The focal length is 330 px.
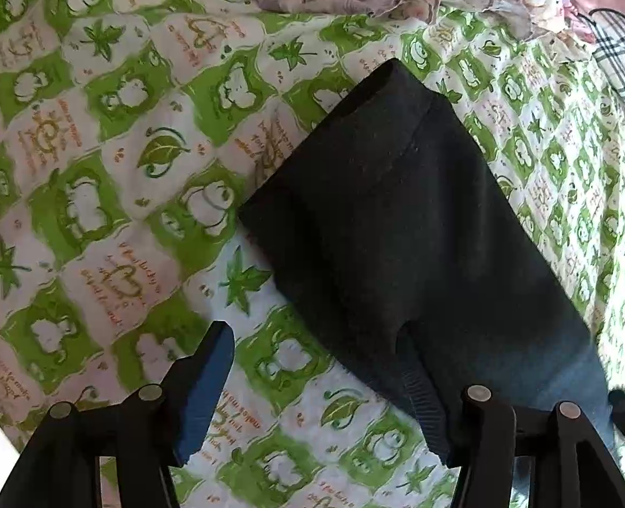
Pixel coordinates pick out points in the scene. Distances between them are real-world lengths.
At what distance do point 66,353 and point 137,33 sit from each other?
6.11 inches

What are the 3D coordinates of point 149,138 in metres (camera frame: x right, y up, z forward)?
(-0.073, 0.051, 0.129)

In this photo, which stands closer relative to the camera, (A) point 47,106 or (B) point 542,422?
(B) point 542,422

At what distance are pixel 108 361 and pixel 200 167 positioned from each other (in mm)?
96

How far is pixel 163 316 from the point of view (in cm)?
12.8

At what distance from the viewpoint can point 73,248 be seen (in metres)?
0.116

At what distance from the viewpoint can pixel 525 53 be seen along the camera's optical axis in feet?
0.775

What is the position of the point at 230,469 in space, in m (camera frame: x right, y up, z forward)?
(-0.040, -0.106, 0.133)

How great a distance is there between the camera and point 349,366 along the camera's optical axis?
0.510ft

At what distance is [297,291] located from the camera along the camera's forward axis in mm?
149

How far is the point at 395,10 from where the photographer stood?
175 mm

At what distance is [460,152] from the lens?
0.165 m

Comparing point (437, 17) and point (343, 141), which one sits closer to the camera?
point (343, 141)

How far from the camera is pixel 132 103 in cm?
12.7

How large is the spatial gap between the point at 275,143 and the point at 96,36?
0.116 m

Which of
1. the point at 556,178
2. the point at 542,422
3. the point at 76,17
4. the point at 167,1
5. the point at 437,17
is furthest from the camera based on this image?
the point at 556,178

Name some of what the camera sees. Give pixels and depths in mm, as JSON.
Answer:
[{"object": "bed", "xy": [70, 183], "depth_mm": 116}, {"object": "pants", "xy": [391, 226], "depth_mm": 148}]

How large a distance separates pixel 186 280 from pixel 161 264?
0.013 meters
